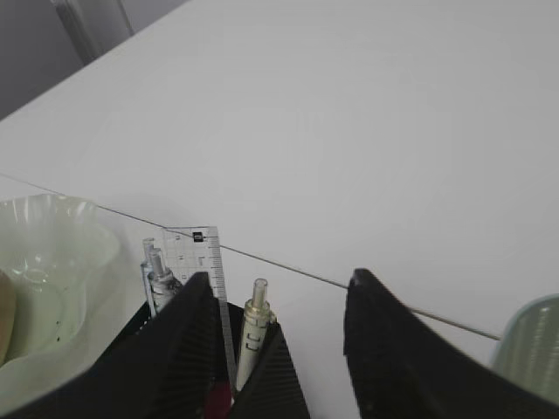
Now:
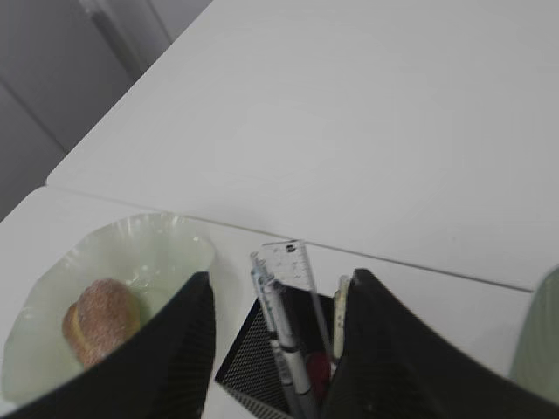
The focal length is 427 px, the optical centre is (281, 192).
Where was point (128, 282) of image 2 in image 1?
[16, 272]
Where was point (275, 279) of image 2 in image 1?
[171, 277]
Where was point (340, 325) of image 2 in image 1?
[248, 345]
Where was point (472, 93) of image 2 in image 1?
[439, 113]
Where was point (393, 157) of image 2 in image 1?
[348, 168]
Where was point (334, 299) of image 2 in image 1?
[244, 310]
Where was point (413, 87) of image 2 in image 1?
[378, 100]
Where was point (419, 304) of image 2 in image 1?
hidden
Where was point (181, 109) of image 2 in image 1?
[126, 94]
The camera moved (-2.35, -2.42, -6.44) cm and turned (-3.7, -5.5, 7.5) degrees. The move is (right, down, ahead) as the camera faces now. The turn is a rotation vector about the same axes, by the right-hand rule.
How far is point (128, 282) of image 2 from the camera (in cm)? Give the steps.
In image 1: (16, 272)
Lens distortion: small
Corrected for the turn = (16, 272) rotated by (3.7, 5.5, -7.5) degrees = (82, 270)
Parallax in x = 82 − 128 = -46 px
Pixels from centre = 82 − 281 = -199 px
Depth = (focal length × move right − pixels from centre × move ahead) / parallax = (427 × (-2.35) − (-199) × (-6.44)) / (-46) = (-1003.45 − 1281.56) / (-46) = -2285.01 / (-46) = 49.7 cm
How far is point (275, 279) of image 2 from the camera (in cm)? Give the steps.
In image 1: (171, 277)
Lens distortion: small
Corrected for the turn = (171, 277) rotated by (3.7, 5.5, -7.5) degrees = (224, 258)
Parallax in x = 224 − 275 = -51 px
Pixels from centre = 224 − 281 = -57 px
Depth = (focal length × move right − pixels from centre × move ahead) / parallax = (427 × (-2.35) − (-57) × (-6.44)) / (-51) = (-1003.45 − 367.08) / (-51) = -1370.53 / (-51) = 26.9 cm
